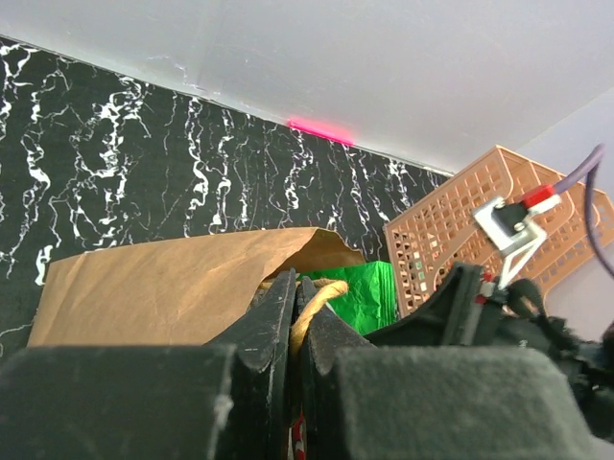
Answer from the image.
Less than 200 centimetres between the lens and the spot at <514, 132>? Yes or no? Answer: Yes.
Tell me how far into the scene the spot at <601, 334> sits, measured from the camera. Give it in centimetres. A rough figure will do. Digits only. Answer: 73
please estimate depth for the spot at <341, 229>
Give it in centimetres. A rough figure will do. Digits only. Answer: 72
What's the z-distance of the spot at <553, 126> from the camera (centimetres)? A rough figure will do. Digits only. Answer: 89
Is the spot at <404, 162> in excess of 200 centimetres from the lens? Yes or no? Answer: No.
